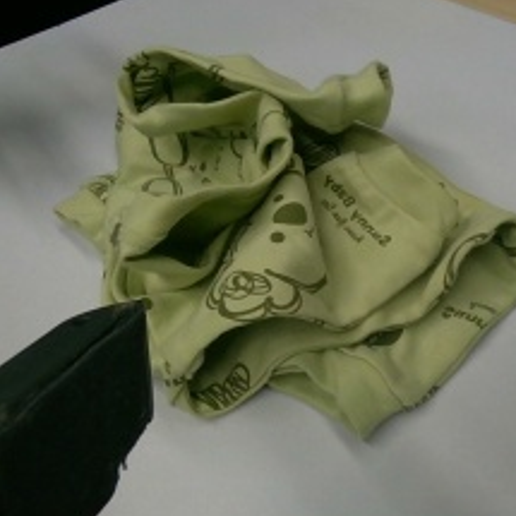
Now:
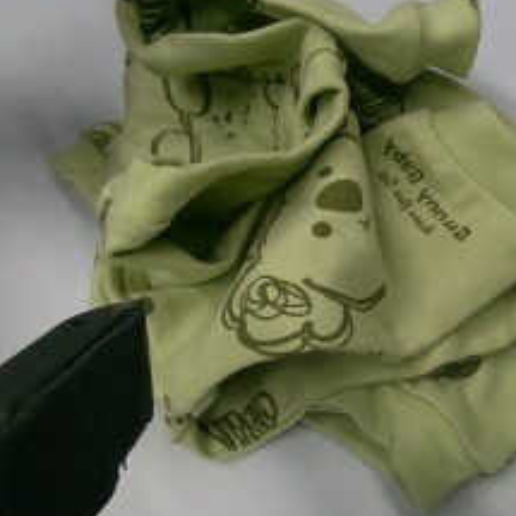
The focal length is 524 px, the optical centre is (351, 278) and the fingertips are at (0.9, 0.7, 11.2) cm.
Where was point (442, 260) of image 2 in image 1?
[370, 259]
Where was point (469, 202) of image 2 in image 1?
[388, 217]
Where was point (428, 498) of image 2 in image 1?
[364, 426]
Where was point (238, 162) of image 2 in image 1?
[215, 190]
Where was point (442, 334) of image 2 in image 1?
[371, 310]
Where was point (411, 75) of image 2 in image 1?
[341, 128]
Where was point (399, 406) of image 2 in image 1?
[341, 363]
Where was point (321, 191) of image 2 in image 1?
[277, 211]
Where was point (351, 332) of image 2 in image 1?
[300, 303]
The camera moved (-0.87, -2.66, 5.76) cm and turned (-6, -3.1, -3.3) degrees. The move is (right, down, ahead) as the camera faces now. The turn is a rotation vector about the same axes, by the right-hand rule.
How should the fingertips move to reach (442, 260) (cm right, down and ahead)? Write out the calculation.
Same point in image 1: (370, 259)
Lens distortion: small
Corrected for the turn = (370, 259) rotated by (6, 3.1, 3.3) degrees = (401, 205)
Disparity in y = 205 - 260 = -55 px
Pixels from centre = 205 - 278 = -73 px
Depth = (focal length × move down - pixels from centre × move ahead) / disparity = (524 × (-2.66) - (-73) × 5.76) / (-55) = (-1393.84 - (-420.48)) / (-55) = -973.36 / (-55) = 17.7 cm
Right of the camera = (x - centre x) × depth / focal length = (442 - 351) × 17.7 / 524 = 3.1 cm
Down from the camera = (y - centre y) × depth / focal length = (260 - 278) × 17.7 / 524 = -0.6 cm
Offset = (right, down, depth) - fingertips = (3.1, -0.6, 17.7) - (0.9, 0.7, 11.2) = (2.2, -1.3, 6.5) cm
Between the fingers? no
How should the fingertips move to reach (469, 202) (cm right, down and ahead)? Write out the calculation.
Same point in image 1: (388, 217)
Lens distortion: small
Corrected for the turn = (388, 217) rotated by (6, 3.1, 3.3) degrees = (423, 163)
Disparity in x = 423 - 469 = -46 px
Pixels from centre = 423 - 351 = 72 px
Depth = (focal length × move right - pixels from centre × move ahead) / disparity = (524 × (-0.87) - 72 × 5.76) / (-46) = (-455.88 - 414.72) / (-46) = -870.6 / (-46) = 18.9 cm
Right of the camera = (x - centre x) × depth / focal length = (469 - 351) × 18.9 / 524 = 4.3 cm
Down from the camera = (y - centre y) × depth / focal length = (202 - 278) × 18.9 / 524 = -2.7 cm
Offset = (right, down, depth) - fingertips = (4.3, -2.7, 18.9) - (0.9, 0.7, 11.2) = (3.4, -3.4, 7.7) cm
Between the fingers? no
